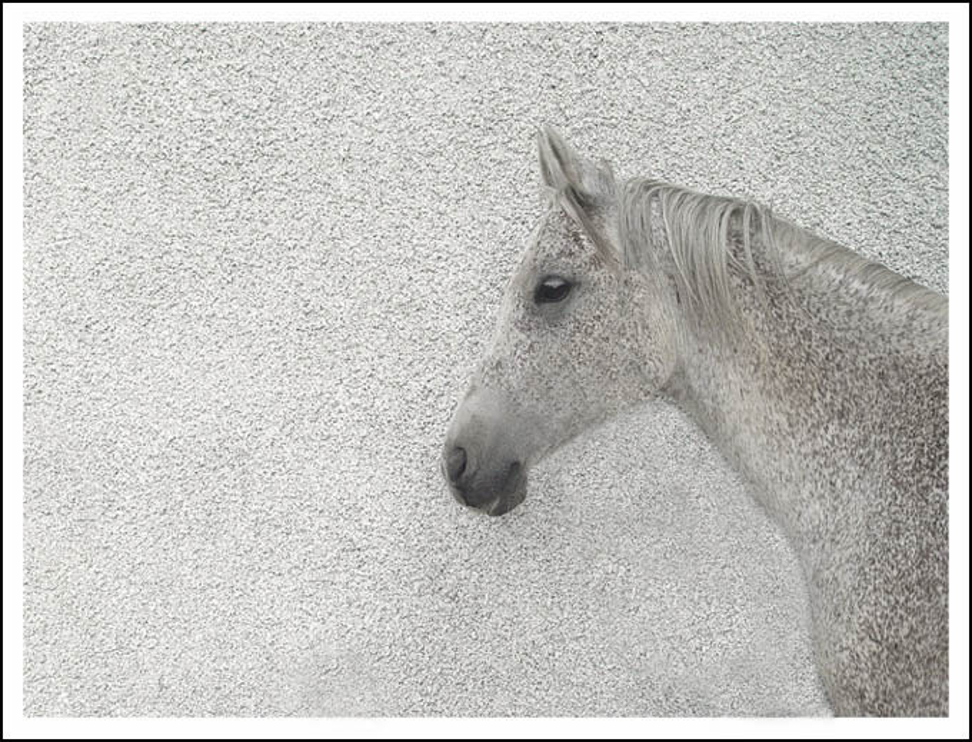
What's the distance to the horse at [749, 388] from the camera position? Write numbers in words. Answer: one hundred sixty-one centimetres
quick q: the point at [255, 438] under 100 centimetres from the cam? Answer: no
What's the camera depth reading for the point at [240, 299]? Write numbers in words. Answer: two hundred seven centimetres
